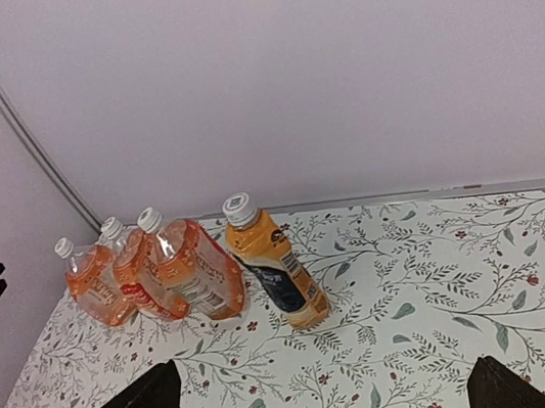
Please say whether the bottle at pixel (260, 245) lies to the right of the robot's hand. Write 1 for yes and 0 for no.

0

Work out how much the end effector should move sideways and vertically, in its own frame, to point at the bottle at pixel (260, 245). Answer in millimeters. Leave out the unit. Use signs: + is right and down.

(-58, 90)

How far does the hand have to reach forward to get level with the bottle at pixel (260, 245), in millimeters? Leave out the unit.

224

